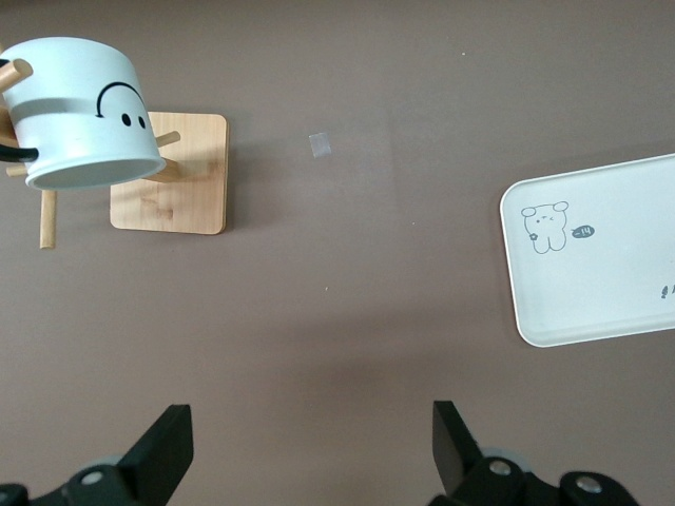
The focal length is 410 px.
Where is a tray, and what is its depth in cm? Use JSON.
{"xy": [612, 265], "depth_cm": 52.4}
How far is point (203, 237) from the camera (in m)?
0.56
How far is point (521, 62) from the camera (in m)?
0.52
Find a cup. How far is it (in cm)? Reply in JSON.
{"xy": [79, 115], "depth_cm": 27.1}
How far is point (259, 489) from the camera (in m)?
0.58
